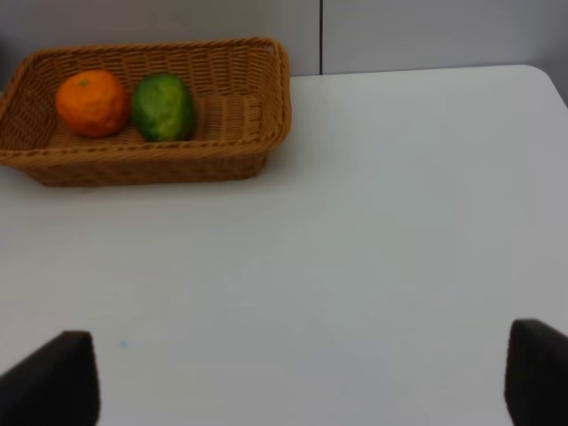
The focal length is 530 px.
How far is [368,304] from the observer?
1.386 ft

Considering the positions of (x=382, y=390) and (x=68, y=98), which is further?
(x=68, y=98)

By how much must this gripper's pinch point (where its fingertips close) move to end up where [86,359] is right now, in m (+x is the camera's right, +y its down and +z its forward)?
(-0.046, -0.001, -0.006)

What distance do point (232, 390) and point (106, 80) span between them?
344mm

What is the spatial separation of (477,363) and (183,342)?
0.710ft

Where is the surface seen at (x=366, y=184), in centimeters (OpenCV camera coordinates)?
(8.2, -3.2, 51.8)

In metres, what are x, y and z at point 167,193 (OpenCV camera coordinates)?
(-0.114, -0.023, 0.528)

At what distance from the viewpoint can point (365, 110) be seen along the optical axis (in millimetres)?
600

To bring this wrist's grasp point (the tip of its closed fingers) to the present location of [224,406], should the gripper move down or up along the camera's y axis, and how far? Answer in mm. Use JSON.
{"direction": "down", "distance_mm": 101}

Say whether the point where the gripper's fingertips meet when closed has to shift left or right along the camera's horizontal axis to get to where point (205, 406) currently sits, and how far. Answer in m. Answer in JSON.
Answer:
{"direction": "left", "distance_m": 0.058}

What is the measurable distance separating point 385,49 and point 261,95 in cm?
15.7

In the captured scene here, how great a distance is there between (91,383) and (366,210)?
1.304ft

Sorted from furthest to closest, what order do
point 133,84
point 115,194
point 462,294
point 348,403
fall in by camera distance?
point 133,84 → point 115,194 → point 462,294 → point 348,403

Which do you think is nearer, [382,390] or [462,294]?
[382,390]

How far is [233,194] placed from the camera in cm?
52.1

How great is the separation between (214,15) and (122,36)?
10.7 cm

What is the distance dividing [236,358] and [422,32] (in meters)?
0.425

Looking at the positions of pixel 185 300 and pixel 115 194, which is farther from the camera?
pixel 115 194

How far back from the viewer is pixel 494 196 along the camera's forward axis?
0.495 m

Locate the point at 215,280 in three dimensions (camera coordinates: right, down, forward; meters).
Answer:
(-0.057, 0.053, 0.449)

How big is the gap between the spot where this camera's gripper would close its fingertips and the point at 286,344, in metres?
0.291

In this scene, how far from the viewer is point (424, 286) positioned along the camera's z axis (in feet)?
1.413

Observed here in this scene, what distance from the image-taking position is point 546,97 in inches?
23.33

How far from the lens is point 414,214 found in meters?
0.486

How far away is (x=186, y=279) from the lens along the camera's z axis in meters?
0.452

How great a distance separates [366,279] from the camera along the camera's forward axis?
0.440m

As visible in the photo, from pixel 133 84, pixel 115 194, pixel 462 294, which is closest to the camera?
pixel 462 294
